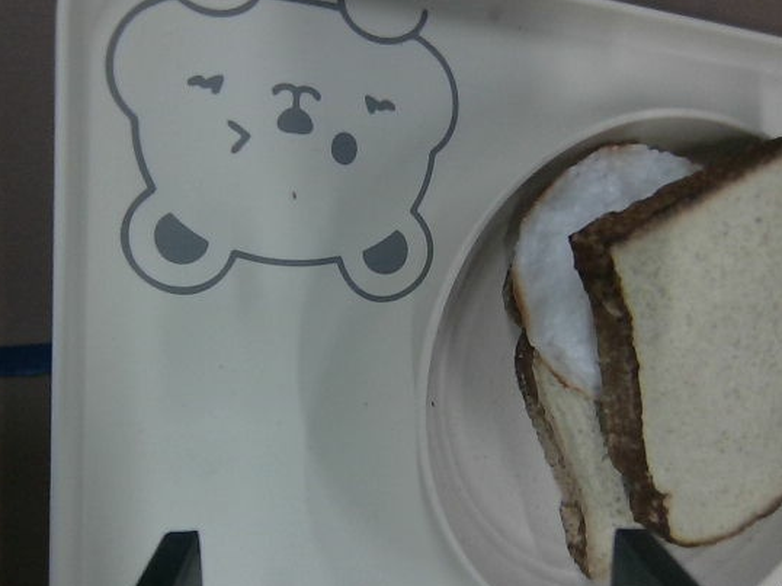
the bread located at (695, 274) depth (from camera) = 208 millimeters
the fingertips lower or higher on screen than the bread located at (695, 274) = lower
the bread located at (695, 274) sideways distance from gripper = 94 millimeters right
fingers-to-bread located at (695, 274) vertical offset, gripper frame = 61 millimeters up
